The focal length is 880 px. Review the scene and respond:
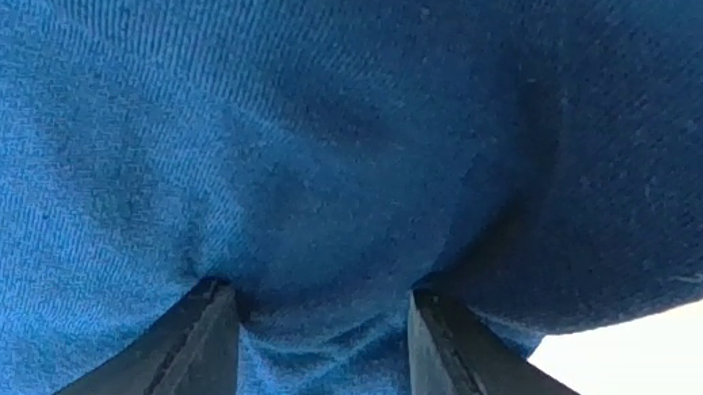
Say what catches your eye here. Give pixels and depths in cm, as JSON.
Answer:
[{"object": "cloth", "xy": [184, 18], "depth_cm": 11.7}]

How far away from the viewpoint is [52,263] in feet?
0.45

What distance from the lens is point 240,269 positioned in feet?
0.44

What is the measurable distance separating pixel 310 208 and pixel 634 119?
47 mm

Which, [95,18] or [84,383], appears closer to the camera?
[84,383]

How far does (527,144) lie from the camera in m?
0.12

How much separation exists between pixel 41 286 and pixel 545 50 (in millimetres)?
86

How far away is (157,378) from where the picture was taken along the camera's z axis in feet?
0.32

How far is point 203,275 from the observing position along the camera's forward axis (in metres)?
0.14

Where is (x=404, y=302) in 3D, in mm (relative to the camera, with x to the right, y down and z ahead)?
(8, 16, 137)

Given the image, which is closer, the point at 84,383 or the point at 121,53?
the point at 84,383

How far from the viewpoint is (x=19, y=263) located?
0.14 m

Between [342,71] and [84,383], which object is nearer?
[84,383]

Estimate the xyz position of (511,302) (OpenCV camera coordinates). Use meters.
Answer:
(0.024, 0.016, 0.131)

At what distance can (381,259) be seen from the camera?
132 millimetres

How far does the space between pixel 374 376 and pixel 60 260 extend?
0.176 feet

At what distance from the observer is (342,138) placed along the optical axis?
123mm

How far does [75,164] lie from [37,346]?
0.124 feet
